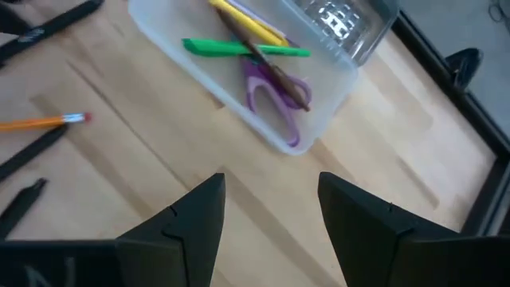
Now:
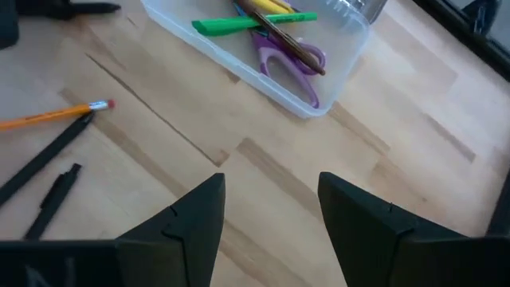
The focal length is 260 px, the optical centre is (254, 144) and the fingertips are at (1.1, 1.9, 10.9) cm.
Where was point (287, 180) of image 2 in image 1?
[258, 212]
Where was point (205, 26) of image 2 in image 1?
[195, 45]
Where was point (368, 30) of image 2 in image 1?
[357, 71]
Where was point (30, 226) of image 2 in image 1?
out of view
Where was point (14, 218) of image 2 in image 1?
out of view
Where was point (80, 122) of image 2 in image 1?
[51, 134]
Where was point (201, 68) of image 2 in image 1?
[185, 88]
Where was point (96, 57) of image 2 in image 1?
[77, 64]
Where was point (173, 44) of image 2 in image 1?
[159, 59]
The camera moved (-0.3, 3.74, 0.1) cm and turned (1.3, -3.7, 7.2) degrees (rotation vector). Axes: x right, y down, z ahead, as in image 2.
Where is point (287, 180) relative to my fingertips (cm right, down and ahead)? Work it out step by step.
Match in image 1: (258, 212)
Lens distortion: small
Without the rotation = (258, 212) rotated by (-1.3, 3.7, -7.2) degrees = (284, 217)
Shift in y = 217 - 180 = 37 px
Pixels from centre = 217 - 144 = 73 px
Depth = (focal length · move down - pixels from centre · move ahead) / shift = (260 · 3.74 - 73 · 0.1) / 37 = (972.4 - 7.3) / 37 = 965.1 / 37 = 26.1 cm
Right of the camera = (x - centre x) · depth / focal length = (287 - 254) · 26.1 / 260 = 3.3 cm
Down from the camera = (y - centre y) · depth / focal length = (180 - 144) · 26.1 / 260 = 3.6 cm
From the fingertips = (right, down, depth) - fingertips = (3.3, 3.6, 26.1) - (1.1, 1.9, 10.9) = (2.2, 1.7, 15.2) cm
Would closing now pinch that exact spot? no
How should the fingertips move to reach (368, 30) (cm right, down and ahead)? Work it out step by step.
Match in image 1: (357, 71)
Lens distortion: small
Without the rotation = (357, 71) rotated by (-1.3, 3.7, -7.2) degrees = (366, 62)
Shift in y = 62 - 30 = 32 px
Pixels from centre = 62 - 144 = -82 px
Depth = (focal length · move down - pixels from centre · move ahead) / shift = (260 · 3.74 - (-82) · 0.1) / 32 = (972.4 - (-8.2)) / 32 = 980.6 / 32 = 30.6 cm
Right of the camera ≈ 13.6 cm
Down from the camera ≈ -13.5 cm
From the fingertips = (right, down, depth) - fingertips = (13.6, -13.5, 30.6) - (1.1, 1.9, 10.9) = (12.5, -15.4, 19.7) cm
Would closing now pinch that exact spot? no
